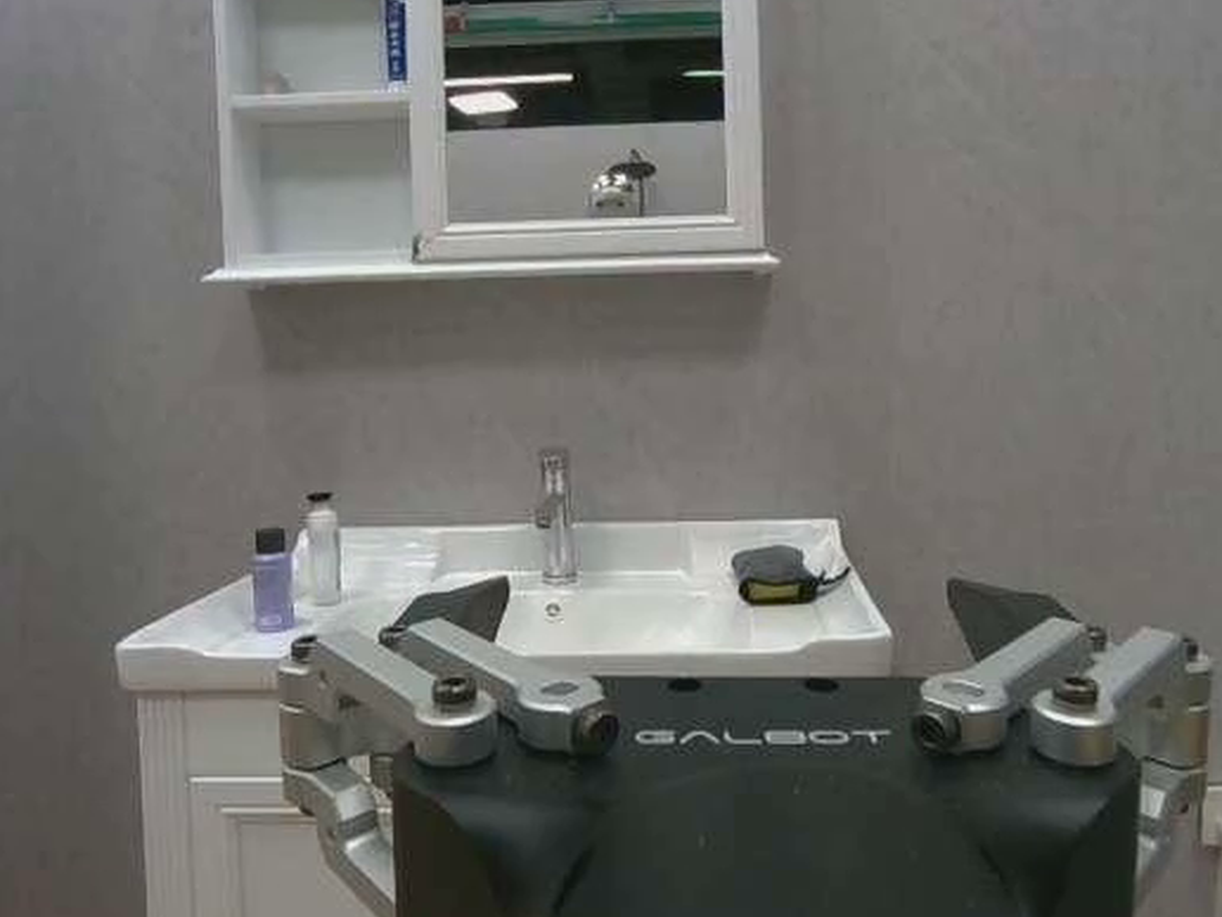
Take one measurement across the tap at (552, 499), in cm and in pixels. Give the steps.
Actual size ≈ 19.7 cm
Opposite edges: (548, 448), (559, 583)
Apparent size = sqrt((559 - 548)^2 + (583 - 448)^2) = 135 px
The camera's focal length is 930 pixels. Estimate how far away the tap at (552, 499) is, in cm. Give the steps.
Distance = focal length * actual size / apparent size = 930 * 19.7 / 135 = 135.7 cm
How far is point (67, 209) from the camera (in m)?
1.405
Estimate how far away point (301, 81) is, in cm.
136.5
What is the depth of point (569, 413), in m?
1.395
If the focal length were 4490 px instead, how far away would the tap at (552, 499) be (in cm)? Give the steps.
Distance = focal length * actual size / apparent size = 4490 * 19.7 / 135 = 655.2 cm
